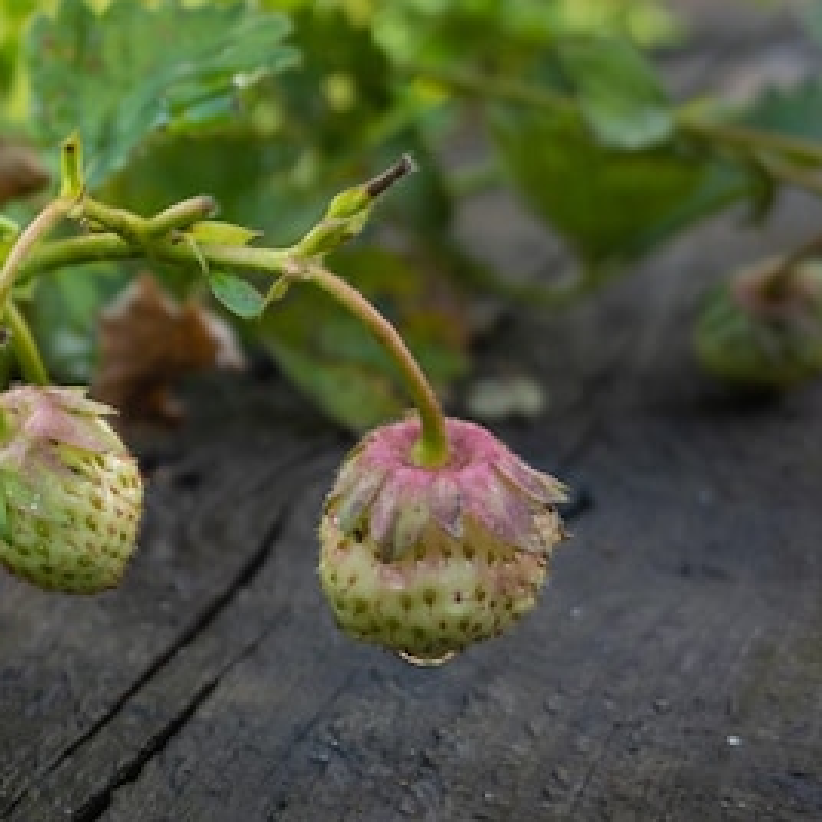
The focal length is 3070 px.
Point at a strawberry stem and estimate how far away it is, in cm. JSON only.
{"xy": [10, 283], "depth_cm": 31.2}
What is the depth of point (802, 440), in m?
0.442
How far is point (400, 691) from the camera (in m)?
0.355
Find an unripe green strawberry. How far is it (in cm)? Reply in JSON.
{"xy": [437, 541], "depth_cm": 31.5}
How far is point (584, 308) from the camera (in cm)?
51.6
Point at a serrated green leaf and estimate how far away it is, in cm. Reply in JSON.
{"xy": [145, 72], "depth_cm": 40.0}
